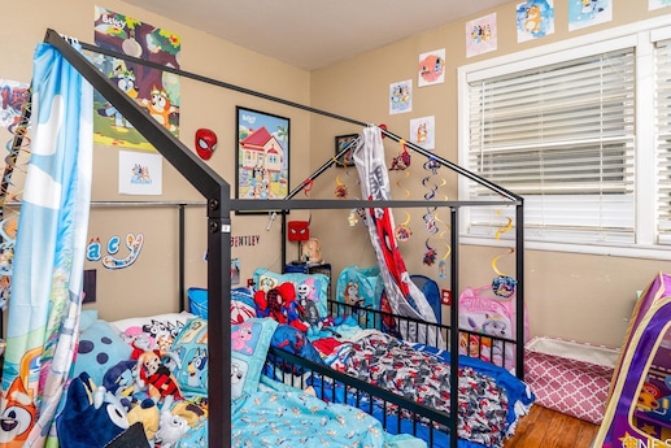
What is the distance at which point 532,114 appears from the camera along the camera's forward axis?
2394mm

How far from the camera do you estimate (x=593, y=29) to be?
213 centimetres

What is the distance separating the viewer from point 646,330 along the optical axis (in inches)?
58.9

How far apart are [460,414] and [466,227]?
51.8 inches

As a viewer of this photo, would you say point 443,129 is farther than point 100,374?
Yes

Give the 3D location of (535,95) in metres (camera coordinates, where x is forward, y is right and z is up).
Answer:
(2.38, 1.24, 0.81)

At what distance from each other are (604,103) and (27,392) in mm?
2849

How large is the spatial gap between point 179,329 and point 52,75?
1.49 meters

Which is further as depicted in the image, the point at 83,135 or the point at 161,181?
the point at 161,181

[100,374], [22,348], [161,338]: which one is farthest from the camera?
[161,338]

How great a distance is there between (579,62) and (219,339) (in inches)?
100

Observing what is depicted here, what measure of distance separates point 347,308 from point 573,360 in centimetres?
136

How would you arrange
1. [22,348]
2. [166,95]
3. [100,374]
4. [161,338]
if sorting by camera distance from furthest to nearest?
1. [166,95]
2. [161,338]
3. [100,374]
4. [22,348]

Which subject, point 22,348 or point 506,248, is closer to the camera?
point 22,348

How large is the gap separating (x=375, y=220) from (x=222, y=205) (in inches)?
80.7

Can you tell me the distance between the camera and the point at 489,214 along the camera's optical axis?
2.60 m

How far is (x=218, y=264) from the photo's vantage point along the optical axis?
563mm

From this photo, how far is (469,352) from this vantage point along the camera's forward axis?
7.60 ft

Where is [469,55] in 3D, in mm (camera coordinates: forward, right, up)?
(2533, 895, 1144)

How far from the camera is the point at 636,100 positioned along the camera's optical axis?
205 cm

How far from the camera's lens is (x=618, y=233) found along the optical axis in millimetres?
2152

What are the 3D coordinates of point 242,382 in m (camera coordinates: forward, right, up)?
(1.71, -0.43, -0.72)

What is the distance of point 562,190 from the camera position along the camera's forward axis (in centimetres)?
231
